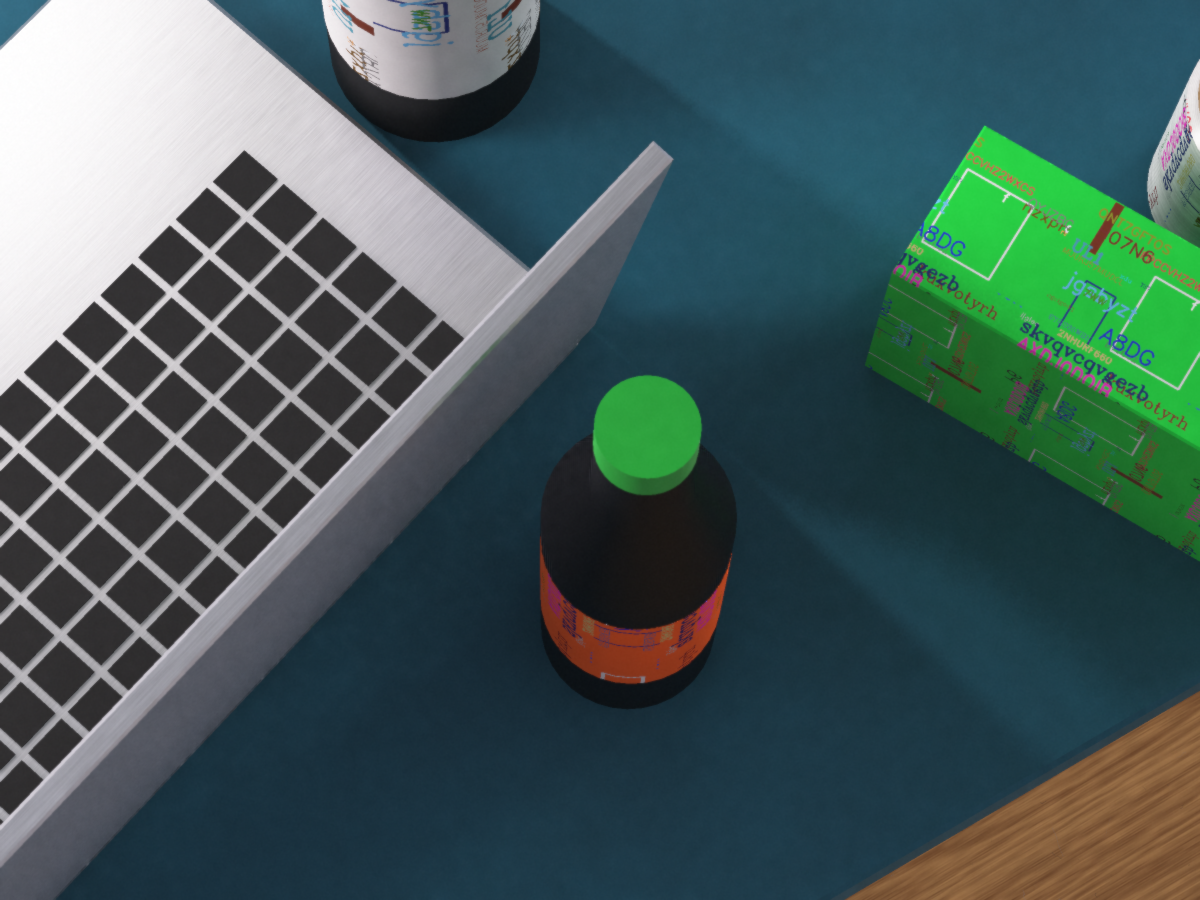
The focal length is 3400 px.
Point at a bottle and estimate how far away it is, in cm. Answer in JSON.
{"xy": [635, 549], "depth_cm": 100.1}
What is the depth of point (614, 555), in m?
1.006
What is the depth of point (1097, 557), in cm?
117.8
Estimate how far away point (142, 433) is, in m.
1.171
